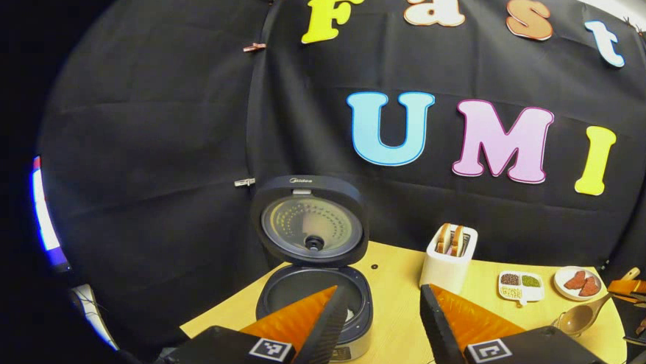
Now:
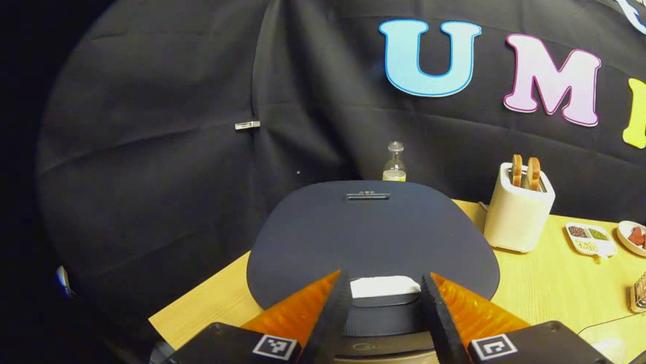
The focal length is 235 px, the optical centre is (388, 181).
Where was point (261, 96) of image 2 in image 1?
[255, 156]
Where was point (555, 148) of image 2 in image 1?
[500, 205]
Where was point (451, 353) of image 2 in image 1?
on the gripper
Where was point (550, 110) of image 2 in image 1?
[496, 173]
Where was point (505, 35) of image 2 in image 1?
[457, 101]
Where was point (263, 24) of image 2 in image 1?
[252, 88]
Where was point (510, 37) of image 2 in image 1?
[461, 103]
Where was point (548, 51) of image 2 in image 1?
[497, 114]
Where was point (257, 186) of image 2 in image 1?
[255, 230]
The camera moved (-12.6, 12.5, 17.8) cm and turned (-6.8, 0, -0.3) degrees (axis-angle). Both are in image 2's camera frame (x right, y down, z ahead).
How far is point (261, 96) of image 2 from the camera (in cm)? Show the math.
Same point in image 1: (255, 156)
Lens distortion: too large to triangulate
Depth by eye ≈ 75.6 cm
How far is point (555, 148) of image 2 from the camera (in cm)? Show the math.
Same point in image 1: (500, 205)
Lens distortion: too large to triangulate
Depth by eye ≈ 60.1 cm
